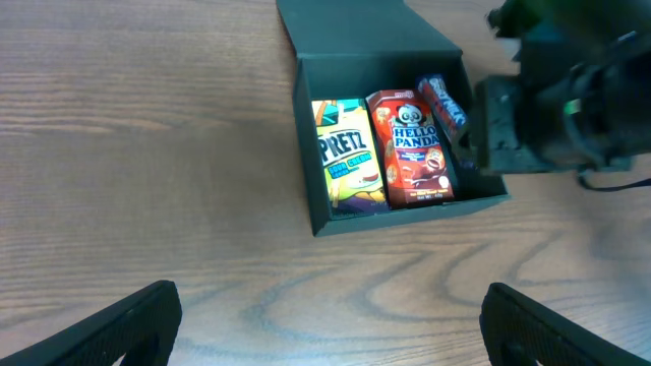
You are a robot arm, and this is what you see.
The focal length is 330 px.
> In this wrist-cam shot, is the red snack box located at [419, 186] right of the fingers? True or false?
true
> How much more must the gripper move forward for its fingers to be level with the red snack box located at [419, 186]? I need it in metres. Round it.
Estimated 0.25 metres.
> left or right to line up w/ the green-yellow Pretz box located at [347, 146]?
It's right for the green-yellow Pretz box located at [347, 146].
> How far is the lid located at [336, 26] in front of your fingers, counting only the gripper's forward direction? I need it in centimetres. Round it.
Roughly 39 centimetres.
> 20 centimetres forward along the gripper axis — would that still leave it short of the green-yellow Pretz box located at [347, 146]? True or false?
true
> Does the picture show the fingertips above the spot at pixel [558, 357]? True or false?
True.
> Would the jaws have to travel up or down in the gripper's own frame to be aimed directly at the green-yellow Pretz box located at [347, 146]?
For pointing at the green-yellow Pretz box located at [347, 146], the required vertical shift in gripper coordinates is down.
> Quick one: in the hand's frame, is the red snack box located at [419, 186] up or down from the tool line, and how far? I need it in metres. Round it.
The up/down move of the end effector in its own frame that lines it up with the red snack box located at [419, 186] is 0.09 metres down.
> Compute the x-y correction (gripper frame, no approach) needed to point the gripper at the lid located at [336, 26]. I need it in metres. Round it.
The in-plane displacement from the gripper axis to the lid located at [336, 26] amounts to 0.01 metres right and 0.07 metres up.
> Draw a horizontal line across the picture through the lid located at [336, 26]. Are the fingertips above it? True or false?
False.
